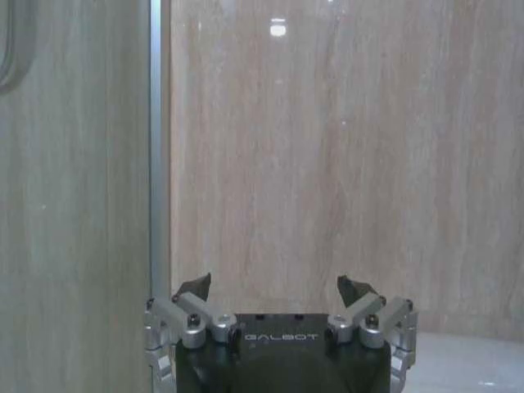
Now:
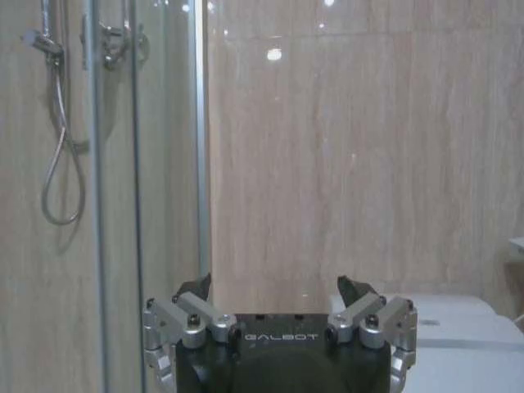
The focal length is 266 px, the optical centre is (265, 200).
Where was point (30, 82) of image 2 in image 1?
out of view
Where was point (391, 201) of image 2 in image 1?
[434, 195]
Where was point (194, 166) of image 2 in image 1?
[148, 126]
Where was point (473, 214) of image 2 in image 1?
out of view
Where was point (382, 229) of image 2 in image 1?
[418, 236]
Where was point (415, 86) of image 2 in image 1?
[482, 23]
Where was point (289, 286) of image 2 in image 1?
[279, 308]
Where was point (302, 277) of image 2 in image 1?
[299, 296]
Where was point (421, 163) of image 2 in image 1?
[482, 142]
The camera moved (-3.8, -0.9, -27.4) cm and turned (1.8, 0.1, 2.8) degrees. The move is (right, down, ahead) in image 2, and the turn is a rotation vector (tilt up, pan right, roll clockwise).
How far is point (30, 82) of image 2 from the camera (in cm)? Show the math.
Same point in image 1: out of view, so can't triangulate
Depth ≈ 92.1 cm
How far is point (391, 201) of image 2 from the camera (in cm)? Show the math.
Same point in image 1: (434, 195)
Lens distortion: small
Corrected for the turn = (434, 195) rotated by (-1.8, -0.1, -2.8) degrees = (433, 195)
Disparity in x = 433 - 391 = 42 px
Pixels from centre = 433 - 265 = 168 px
Depth = (focal length × move right - pixels from centre × move ahead) / disparity = (266 × (-3.8) - 168 × (-27.4)) / 42 = (-1010.8 - (-4603.2)) / 42 = 3592.4 / 42 = 85.5 cm
